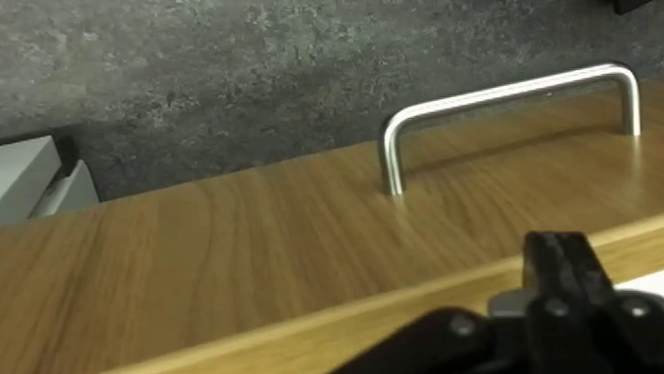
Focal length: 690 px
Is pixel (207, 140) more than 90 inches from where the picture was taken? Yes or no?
no

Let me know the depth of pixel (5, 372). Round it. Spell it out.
seven inches

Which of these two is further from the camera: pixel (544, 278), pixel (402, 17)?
pixel (402, 17)

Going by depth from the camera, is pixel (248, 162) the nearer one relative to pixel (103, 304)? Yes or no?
no

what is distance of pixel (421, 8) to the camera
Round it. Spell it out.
thirty-nine inches

